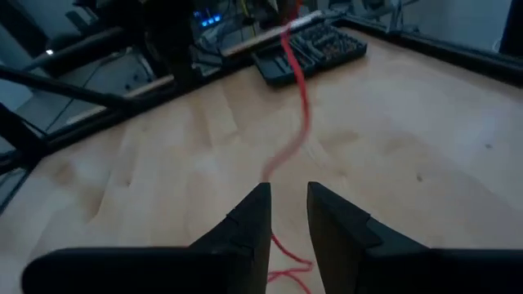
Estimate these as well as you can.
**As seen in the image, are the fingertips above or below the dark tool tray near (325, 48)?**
below

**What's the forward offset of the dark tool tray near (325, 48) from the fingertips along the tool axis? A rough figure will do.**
0.41 m

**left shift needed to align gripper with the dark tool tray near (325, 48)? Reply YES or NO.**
NO

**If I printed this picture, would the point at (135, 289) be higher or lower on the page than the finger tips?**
lower

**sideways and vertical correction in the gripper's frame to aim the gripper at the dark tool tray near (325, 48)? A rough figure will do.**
right 0.10 m / up 0.06 m

